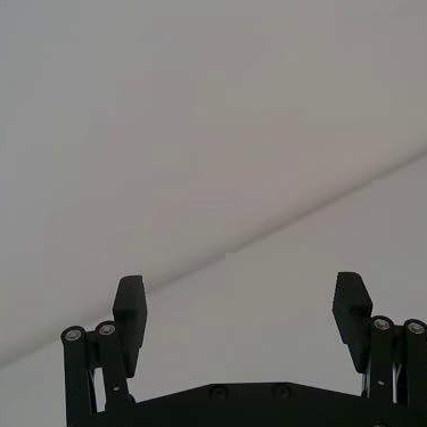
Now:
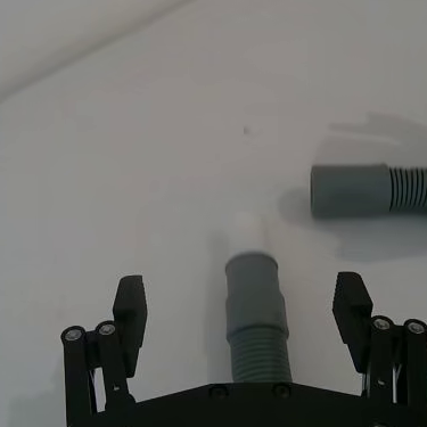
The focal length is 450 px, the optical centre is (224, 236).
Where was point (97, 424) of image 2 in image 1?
on the gripper
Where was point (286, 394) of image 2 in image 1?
on the gripper
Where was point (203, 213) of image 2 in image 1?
hidden
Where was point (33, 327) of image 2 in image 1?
out of view
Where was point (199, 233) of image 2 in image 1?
hidden
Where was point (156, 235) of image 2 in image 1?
hidden
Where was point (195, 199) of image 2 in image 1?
hidden
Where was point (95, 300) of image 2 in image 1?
out of view
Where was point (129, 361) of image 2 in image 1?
on the gripper
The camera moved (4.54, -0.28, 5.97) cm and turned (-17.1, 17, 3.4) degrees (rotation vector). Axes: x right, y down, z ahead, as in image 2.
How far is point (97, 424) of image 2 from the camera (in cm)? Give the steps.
Same point in image 1: it moves with the camera, so can't triangulate
Depth by eye ≈ 9.4 cm
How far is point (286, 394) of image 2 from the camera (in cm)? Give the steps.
Same point in image 1: it moves with the camera, so can't triangulate
Depth by eye ≈ 10.0 cm
